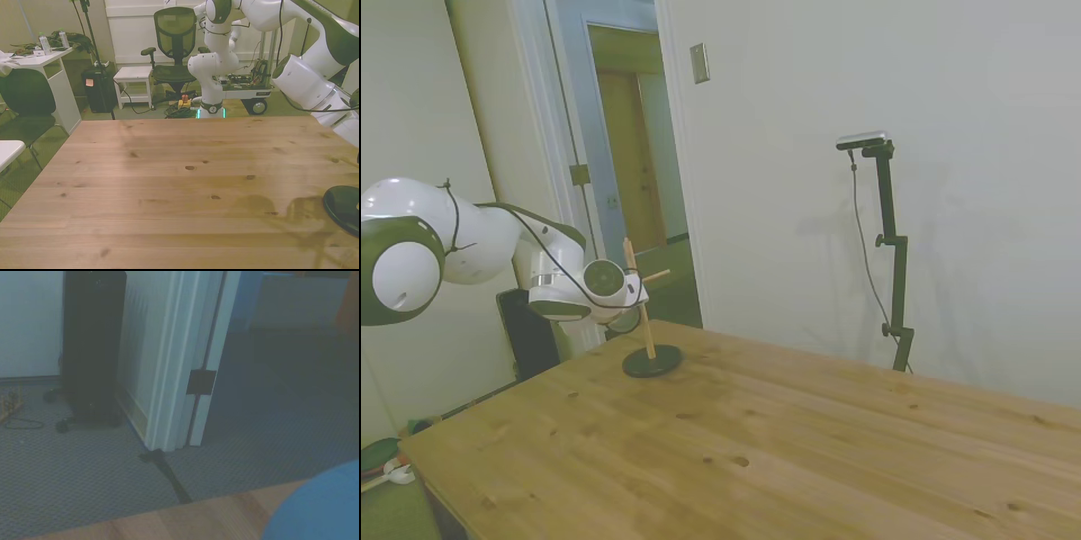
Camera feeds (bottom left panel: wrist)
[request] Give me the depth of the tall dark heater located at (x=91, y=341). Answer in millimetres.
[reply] Depth: 1713 mm.
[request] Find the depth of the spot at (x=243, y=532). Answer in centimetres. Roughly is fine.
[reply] Around 37 cm.
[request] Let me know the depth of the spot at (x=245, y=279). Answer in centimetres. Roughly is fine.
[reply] 323 cm, roughly.
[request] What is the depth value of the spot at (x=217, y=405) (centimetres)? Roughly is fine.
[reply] Depth: 228 cm.
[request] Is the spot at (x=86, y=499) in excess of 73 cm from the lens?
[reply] yes
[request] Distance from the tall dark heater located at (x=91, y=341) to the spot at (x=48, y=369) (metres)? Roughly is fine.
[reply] roughly 0.59 m
